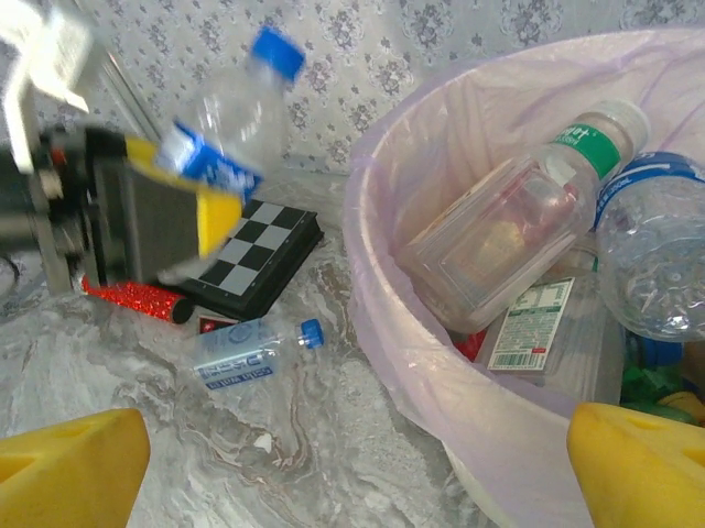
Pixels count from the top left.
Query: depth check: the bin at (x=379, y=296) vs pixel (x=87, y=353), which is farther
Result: pixel (x=87, y=353)
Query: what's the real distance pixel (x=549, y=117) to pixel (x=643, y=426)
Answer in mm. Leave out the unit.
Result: 269
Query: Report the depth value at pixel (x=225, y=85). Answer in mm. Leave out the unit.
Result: 232
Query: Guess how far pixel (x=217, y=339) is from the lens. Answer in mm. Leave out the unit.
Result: 483
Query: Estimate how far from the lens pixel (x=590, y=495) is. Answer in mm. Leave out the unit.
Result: 87
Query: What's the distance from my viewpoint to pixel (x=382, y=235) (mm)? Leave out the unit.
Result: 202
